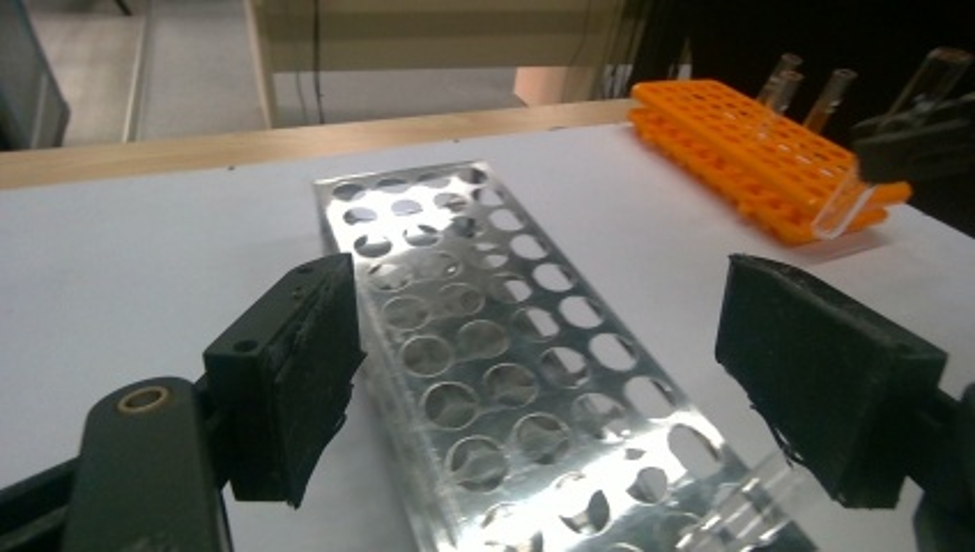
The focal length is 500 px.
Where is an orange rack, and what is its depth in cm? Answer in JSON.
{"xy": [746, 148], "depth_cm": 43.8}
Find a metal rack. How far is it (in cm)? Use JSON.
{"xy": [484, 334], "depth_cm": 19.7}
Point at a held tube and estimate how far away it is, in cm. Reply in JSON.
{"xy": [858, 192], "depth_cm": 25.5}
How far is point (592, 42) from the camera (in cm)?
172.1
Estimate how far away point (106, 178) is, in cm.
39.8
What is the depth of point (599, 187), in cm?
44.8
